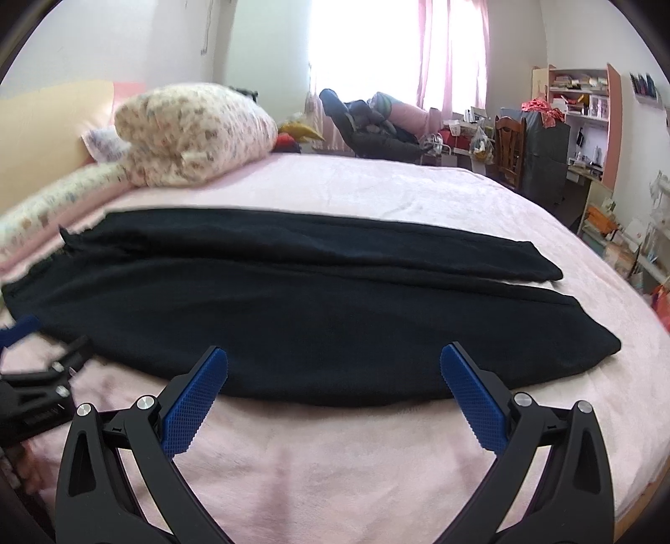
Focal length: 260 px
How far away does point (344, 206) sit from the point where this was shot? Use millimeters.

550

Tell me which of point (373, 396) and point (382, 450) is more distant from the lens.

point (373, 396)

What's the range from the camera to point (207, 191)? Use millimeters.

627

